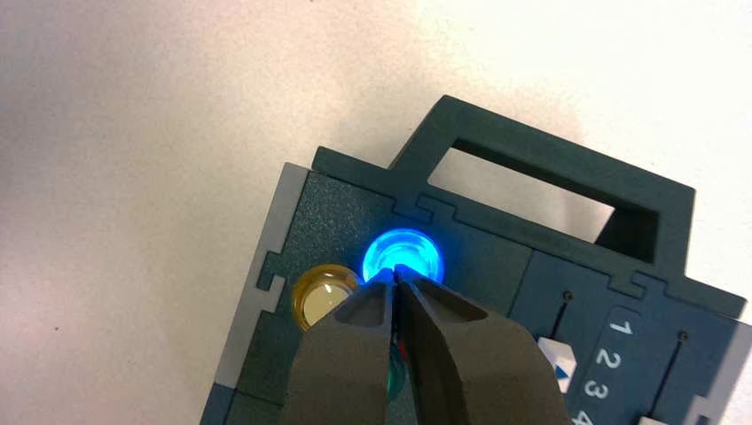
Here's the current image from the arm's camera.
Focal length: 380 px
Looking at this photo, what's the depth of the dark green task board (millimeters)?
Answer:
162
